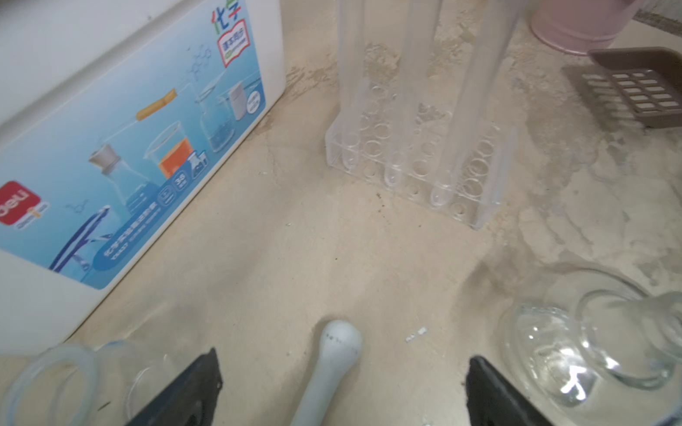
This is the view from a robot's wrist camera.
Q: Does pixel <305, 66> appear deeper in the image than pixel <248, 301>? Answer in JSON.
A: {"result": true}
Q: Does pixel <321, 286> appear deeper in the image than pixel <580, 371>? Answer in JSON.
A: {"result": true}
Q: Does pixel <389, 70> appear deeper in the image than pixel <314, 409>? Answer in JSON.
A: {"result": true}
Q: What's the depth to pixel <242, 268>? (in centimetres) Answer in JSON.
A: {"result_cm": 21.1}
Q: How far is pixel <242, 268> from pixel <314, 409>? (in centimetres) Answer in JSON.
A: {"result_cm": 9.8}
